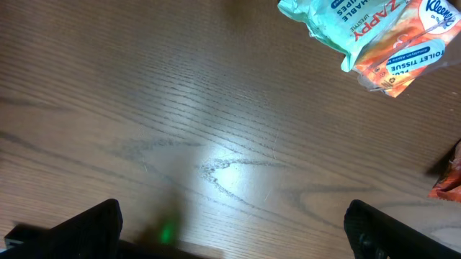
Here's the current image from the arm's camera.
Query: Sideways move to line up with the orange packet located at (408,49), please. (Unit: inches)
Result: 5.5 in to the right.
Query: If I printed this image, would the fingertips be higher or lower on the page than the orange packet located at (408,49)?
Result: Lower.
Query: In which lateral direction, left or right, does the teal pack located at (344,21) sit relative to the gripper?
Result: Right.
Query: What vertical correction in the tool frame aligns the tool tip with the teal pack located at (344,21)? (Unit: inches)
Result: 2.7 in up.
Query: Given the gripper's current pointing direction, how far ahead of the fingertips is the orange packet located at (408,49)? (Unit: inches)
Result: ~4.9 in.
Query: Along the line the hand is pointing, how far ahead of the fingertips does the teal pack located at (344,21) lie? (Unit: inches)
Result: ~4.7 in.
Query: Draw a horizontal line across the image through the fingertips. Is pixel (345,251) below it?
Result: Yes.
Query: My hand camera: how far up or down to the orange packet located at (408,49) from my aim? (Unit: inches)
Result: 1.9 in up.
